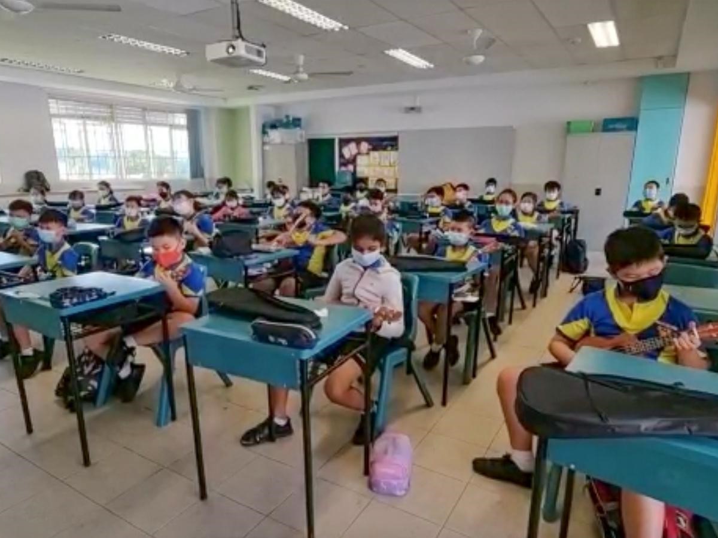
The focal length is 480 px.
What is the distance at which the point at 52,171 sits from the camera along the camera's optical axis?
826 cm

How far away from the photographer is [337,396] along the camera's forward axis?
7.43ft

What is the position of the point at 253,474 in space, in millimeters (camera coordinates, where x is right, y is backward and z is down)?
(-465, -2094, 909)

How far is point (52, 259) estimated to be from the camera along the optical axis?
3.12 meters

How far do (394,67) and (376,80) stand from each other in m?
1.24

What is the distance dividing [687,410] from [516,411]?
35 cm

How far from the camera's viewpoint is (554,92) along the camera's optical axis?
8.30 meters

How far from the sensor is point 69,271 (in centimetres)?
310

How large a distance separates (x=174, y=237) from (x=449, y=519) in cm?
199

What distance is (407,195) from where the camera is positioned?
31.8 ft

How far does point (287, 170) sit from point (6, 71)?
17.6ft

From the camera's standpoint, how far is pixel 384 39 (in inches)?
224

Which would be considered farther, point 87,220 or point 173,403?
point 87,220

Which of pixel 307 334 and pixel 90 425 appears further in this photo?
pixel 90 425

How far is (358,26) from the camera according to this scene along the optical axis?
16.8ft

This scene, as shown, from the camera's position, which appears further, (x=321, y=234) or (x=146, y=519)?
(x=321, y=234)

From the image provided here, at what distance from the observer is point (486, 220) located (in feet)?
18.7

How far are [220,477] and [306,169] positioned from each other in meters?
9.60

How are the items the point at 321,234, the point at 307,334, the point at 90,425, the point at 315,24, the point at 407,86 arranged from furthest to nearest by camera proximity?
the point at 407,86
the point at 315,24
the point at 321,234
the point at 90,425
the point at 307,334

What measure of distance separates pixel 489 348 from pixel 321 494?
6.29ft

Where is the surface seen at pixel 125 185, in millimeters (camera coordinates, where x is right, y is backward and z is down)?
(-4804, -9671, -1733)

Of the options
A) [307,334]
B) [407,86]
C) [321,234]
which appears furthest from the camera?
[407,86]

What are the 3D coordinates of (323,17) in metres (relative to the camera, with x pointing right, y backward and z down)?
(-0.36, -4.82, -2.54)
